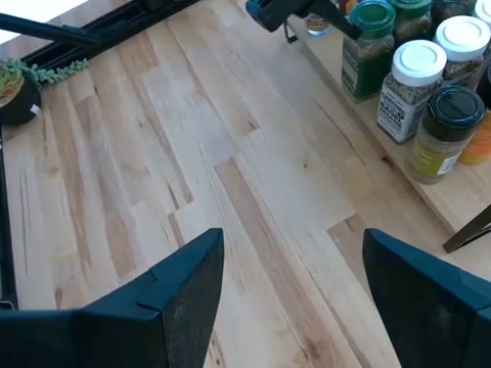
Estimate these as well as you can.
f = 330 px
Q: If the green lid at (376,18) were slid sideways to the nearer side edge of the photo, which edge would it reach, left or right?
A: right
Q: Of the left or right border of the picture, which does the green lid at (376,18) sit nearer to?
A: right
